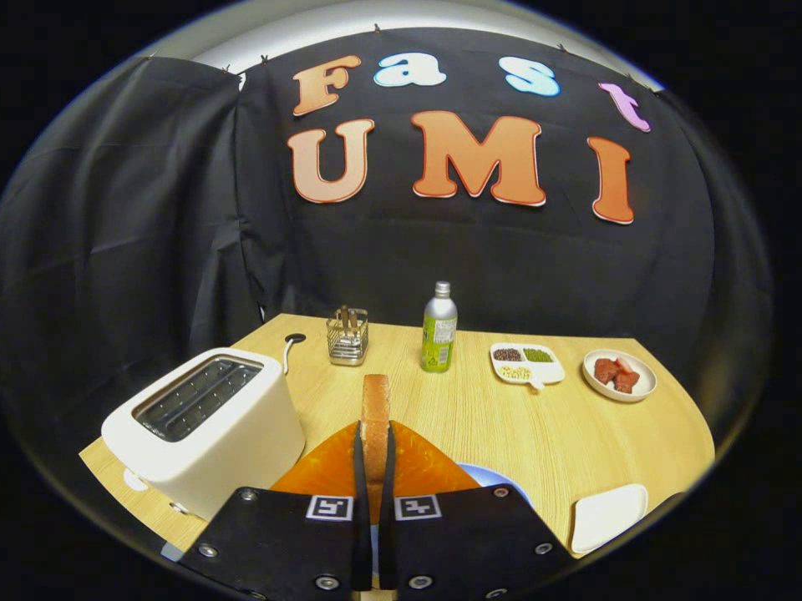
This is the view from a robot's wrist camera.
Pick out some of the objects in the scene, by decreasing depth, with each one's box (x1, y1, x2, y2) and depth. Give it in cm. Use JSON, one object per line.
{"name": "orange letter", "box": [287, 119, 374, 203], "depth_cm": 80.5}
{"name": "metal wire basket", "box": [327, 306, 368, 366], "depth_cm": 53.7}
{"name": "orange letter", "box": [411, 111, 546, 206], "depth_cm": 53.6}
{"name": "green bottle", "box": [421, 281, 458, 372], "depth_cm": 49.4}
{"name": "white divided plate", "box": [489, 343, 565, 388], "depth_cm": 47.5}
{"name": "white toaster", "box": [101, 348, 306, 520], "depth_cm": 17.9}

